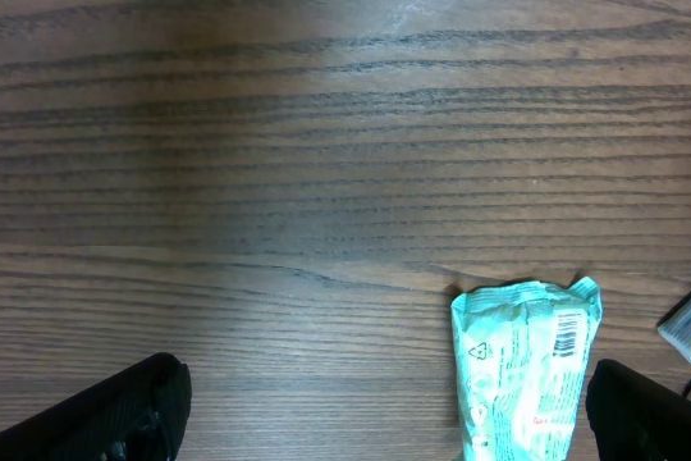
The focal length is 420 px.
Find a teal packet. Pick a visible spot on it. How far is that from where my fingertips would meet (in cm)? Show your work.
Where the fingertips would meet: at (378, 378), depth ≈ 9.5 cm
Teal packet: at (525, 324), depth ≈ 20.0 cm
Ahead = object depth − fingertip depth = 20.0 − 9.5 = 10.5 cm
Right of the fingertips ≈ 7.0 cm
Down from the fingertips ≈ 1.1 cm
Straight-line distance = √(ahead² + right² + down²) = √(10.5² + 7.0² + 1.1²) = 12.7 cm
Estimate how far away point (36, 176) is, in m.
0.156
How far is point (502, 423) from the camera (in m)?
0.221
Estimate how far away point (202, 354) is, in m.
0.203
